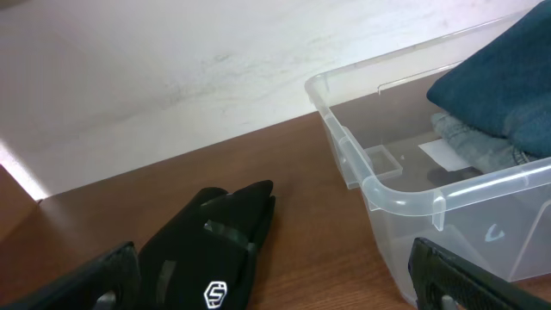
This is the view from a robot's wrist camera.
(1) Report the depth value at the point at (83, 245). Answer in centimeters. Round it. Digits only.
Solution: 44
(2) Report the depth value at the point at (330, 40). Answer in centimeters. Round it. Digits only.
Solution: 56
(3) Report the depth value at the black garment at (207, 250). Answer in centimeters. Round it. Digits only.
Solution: 27
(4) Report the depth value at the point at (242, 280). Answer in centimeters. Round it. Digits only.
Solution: 27
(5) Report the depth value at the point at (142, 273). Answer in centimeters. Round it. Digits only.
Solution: 27
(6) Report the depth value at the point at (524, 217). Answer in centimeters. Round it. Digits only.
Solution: 17
